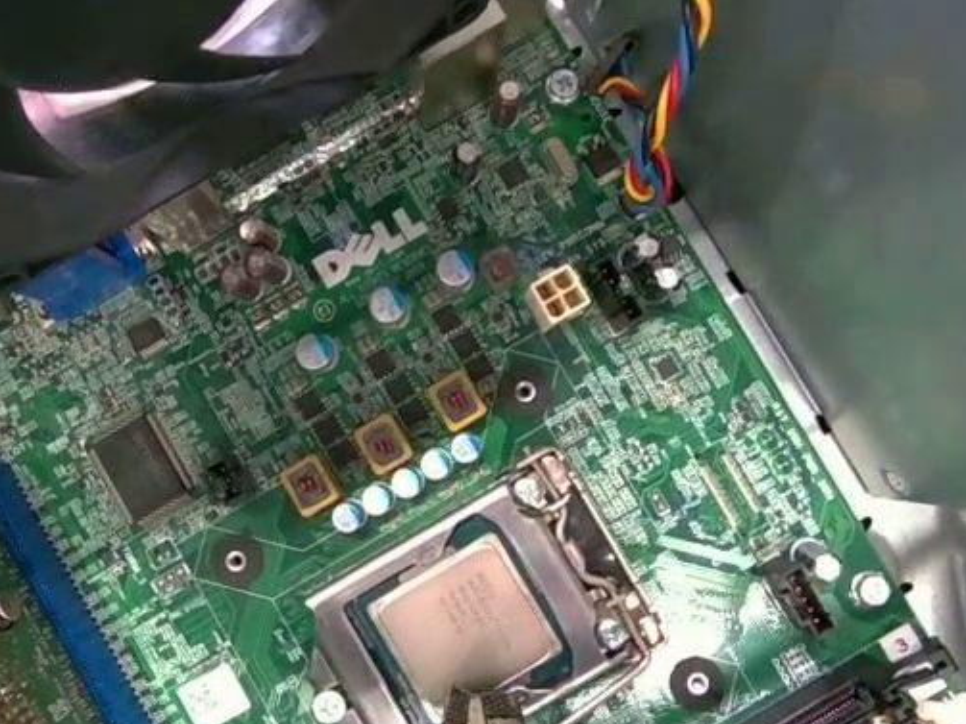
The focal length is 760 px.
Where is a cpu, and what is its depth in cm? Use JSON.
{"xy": [473, 625], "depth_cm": 16.4}
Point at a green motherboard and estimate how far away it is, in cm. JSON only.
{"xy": [655, 398], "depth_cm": 17.2}
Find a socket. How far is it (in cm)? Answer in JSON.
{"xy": [579, 530], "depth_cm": 16.8}
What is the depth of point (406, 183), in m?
0.174
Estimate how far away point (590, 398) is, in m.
0.172
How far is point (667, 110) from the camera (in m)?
0.112
